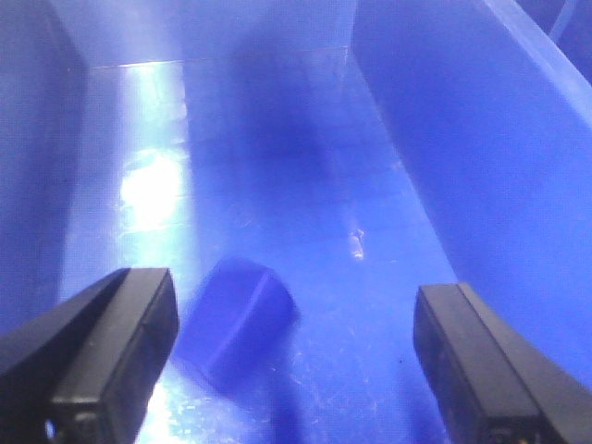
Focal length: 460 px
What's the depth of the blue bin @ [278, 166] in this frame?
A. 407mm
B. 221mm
A
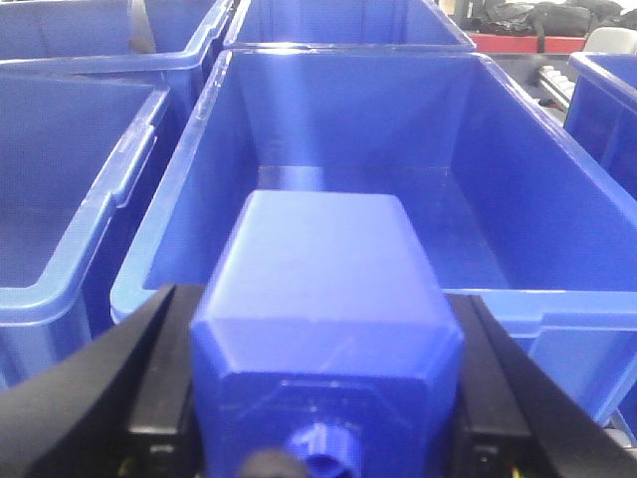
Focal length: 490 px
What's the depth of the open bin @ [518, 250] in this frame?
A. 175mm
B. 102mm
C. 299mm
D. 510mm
D
